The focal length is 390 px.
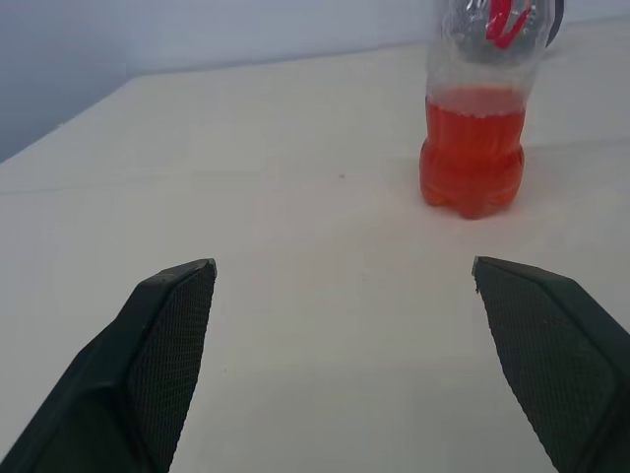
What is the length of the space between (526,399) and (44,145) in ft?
1.758

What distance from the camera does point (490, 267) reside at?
0.309 feet

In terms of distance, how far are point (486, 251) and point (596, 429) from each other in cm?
15.0

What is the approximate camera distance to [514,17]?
166 millimetres

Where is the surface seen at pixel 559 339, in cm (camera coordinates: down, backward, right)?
(1.8, -6.8, 4.4)

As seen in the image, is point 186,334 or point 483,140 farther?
point 483,140

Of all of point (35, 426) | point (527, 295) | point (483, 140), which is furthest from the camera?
point (483, 140)

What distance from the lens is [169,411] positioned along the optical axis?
71mm

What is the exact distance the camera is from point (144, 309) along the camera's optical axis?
6.9 centimetres

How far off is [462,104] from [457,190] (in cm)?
5.0

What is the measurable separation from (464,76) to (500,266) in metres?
0.128

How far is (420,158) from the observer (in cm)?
23.6

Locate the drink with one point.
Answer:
(471, 150)

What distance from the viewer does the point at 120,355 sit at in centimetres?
6.0

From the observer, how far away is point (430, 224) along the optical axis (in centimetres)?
22.6

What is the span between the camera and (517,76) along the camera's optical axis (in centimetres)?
18.2

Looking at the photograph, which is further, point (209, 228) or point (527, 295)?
point (209, 228)

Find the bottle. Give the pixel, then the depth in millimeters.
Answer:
[478,118], 193 millimeters

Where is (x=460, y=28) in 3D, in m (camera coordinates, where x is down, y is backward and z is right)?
(-0.095, -0.173, 0.065)
